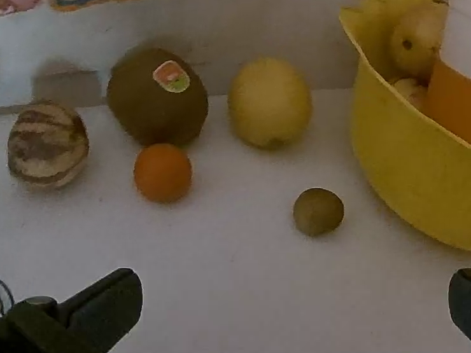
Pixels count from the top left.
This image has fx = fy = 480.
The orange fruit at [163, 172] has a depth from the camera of 0.26 meters.
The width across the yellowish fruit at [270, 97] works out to 0.05 meters.
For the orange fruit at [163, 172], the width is 0.03 meters.
